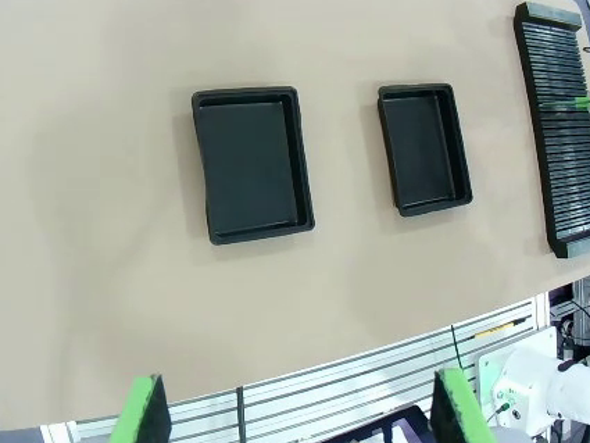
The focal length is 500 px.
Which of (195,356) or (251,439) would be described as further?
(251,439)

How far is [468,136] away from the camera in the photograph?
0.78 meters

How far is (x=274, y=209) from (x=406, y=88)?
26.7 centimetres

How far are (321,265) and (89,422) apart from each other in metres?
0.43

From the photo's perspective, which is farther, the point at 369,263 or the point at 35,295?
the point at 369,263

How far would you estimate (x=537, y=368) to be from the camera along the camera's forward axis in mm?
899

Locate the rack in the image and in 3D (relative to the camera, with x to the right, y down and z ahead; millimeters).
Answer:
(564,125), at (514, -185, 850)

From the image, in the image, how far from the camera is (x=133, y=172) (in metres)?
0.59

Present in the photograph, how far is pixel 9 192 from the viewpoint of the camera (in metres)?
0.53

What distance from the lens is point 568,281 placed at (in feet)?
2.86

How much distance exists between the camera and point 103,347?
57.1 centimetres

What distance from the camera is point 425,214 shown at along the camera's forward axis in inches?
29.38

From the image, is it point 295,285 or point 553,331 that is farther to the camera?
point 553,331

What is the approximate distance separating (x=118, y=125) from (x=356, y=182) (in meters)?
0.33

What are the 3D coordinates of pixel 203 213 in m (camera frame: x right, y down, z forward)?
(-0.115, -0.011, 0.622)

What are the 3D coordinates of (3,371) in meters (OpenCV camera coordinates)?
(-0.358, 0.182, 0.521)

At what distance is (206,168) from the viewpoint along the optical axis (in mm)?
594

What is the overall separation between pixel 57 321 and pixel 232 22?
1.469 feet
